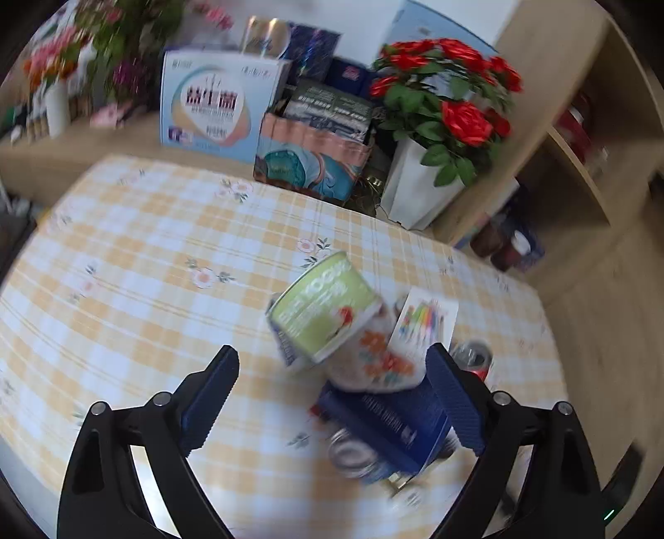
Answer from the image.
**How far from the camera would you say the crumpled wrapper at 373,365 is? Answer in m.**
0.232 meters

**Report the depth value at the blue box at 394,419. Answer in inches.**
7.8 inches

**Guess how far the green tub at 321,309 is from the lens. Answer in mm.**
171 millimeters

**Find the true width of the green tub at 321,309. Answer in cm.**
7.2 centimeters

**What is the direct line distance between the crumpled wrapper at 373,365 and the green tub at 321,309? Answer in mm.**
99 millimeters

